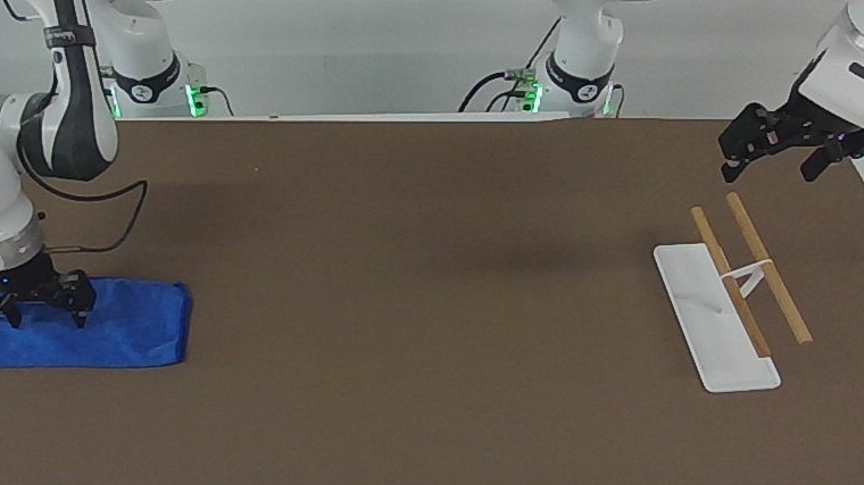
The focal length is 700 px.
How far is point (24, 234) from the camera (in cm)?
80.7
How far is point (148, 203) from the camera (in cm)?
113.0
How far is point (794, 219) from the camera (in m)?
1.14
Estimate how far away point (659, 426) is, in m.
0.92
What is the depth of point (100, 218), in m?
1.10
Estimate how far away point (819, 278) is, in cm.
106.8
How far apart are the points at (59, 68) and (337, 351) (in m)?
0.50
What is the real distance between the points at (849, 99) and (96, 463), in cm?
88.8
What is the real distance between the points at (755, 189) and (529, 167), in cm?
37.6
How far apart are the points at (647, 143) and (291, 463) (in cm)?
81.3
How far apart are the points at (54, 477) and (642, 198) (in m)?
0.96
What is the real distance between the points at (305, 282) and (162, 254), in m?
0.23
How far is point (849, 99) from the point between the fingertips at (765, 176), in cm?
21.0
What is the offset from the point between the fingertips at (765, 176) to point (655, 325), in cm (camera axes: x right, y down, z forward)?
-2.6, 18.8, 23.4
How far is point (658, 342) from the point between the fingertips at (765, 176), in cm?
30.6
